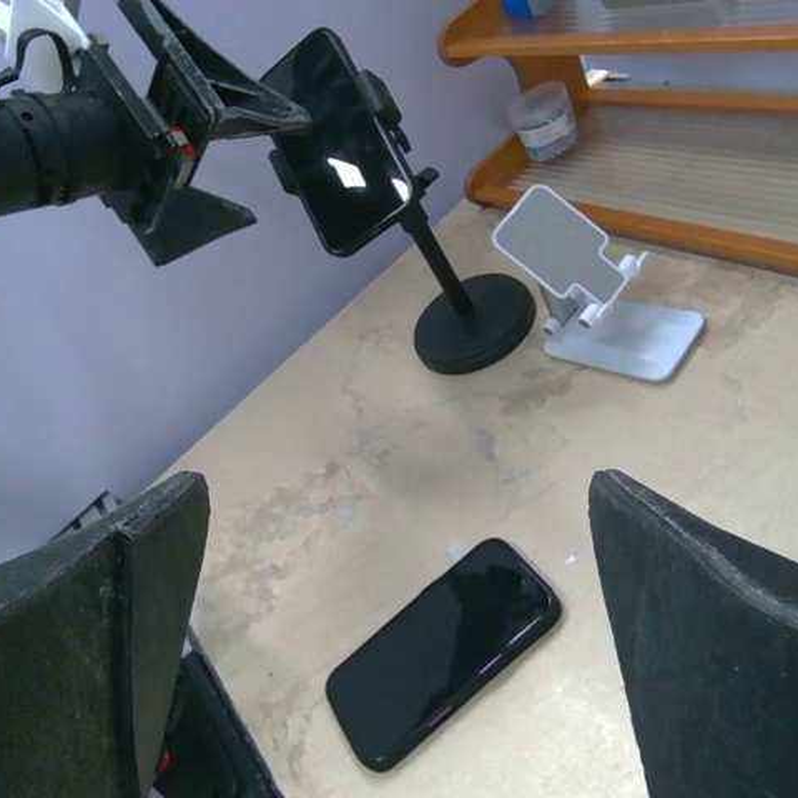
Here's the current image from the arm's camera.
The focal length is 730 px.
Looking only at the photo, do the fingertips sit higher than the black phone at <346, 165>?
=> no
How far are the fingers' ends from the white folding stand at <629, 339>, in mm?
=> about 426 mm
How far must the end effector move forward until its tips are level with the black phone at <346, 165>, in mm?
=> about 341 mm
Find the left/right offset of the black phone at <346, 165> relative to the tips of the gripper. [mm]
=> 37 mm left
